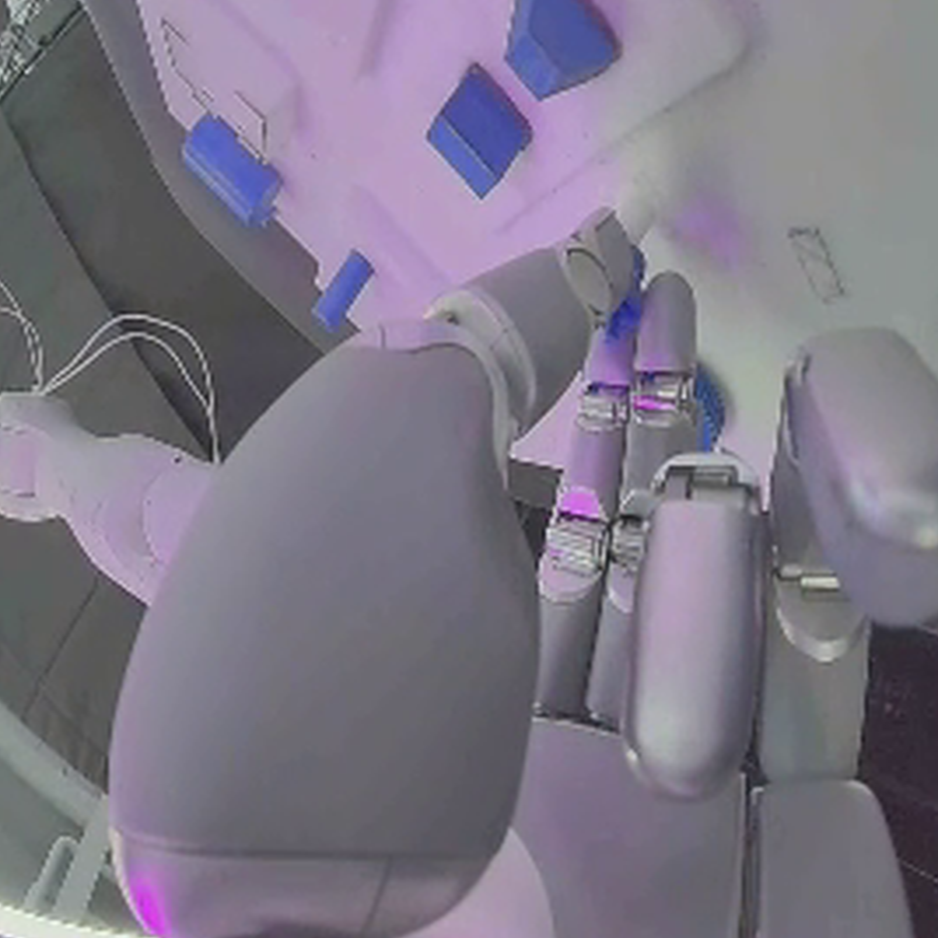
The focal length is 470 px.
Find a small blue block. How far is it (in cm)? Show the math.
Position in the image: (477, 131)
Opposite edges: (448, 100), (510, 162)
Span in pixels = √((510 − 448)² + (162 − 100)²) = 88 px
Actual span ≈ 2.0 cm
Depth = focal length × actual span / span in pixels = 470 × 2.0 / 88 = 10.7 cm
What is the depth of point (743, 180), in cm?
9.5
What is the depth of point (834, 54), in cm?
6.2
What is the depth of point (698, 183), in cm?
10.5
